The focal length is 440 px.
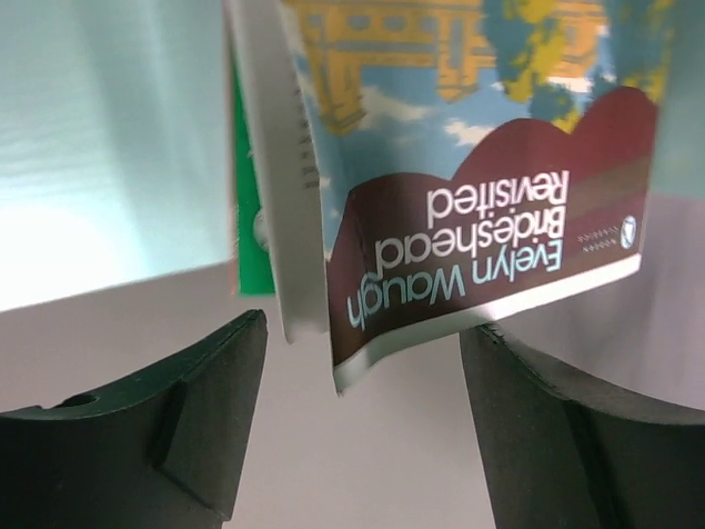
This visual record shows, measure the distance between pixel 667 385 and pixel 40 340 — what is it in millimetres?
379

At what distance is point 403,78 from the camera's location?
0.296 ft

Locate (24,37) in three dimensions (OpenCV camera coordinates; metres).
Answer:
(-0.108, -0.075, 0.143)

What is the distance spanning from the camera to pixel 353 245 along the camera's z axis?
0.315ft

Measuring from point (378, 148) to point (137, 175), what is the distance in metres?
0.11

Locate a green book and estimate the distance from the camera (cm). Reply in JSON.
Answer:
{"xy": [251, 236], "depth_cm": 16.2}

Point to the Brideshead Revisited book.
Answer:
[486,198]

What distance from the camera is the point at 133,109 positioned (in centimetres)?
15.6

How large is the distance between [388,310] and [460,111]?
4.8 centimetres

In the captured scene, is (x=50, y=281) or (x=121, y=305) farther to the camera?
(x=121, y=305)

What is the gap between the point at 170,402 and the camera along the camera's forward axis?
0.08 metres

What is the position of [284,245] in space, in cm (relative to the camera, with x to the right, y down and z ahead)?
(-1.6, -0.5, 10.4)

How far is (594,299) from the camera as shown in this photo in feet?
0.85

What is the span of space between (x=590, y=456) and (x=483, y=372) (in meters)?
0.06

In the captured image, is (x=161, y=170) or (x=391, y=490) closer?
(x=161, y=170)

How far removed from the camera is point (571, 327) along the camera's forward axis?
26.2 centimetres

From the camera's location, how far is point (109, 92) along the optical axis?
0.501ft

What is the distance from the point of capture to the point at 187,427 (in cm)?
8.6

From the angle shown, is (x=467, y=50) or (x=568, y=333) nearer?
(x=467, y=50)
